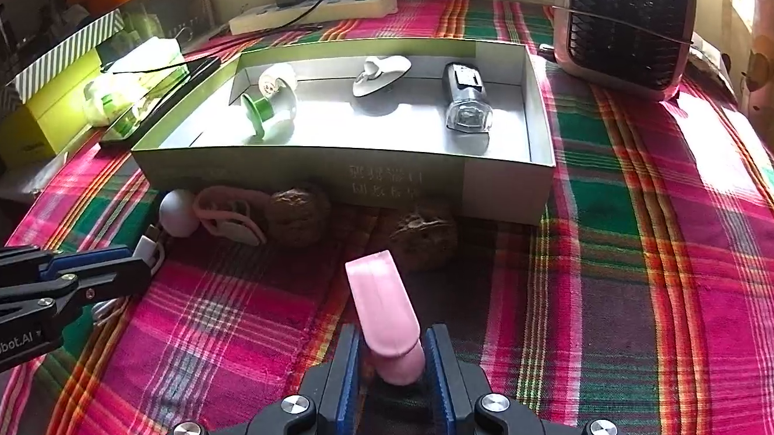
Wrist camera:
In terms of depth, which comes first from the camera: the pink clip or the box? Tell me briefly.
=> The pink clip, by the look of it.
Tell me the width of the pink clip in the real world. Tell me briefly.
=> About 18 millimetres.
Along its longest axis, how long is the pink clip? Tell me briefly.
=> I make the pink clip about 48 millimetres.
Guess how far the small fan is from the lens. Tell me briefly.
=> Close to 184 millimetres.
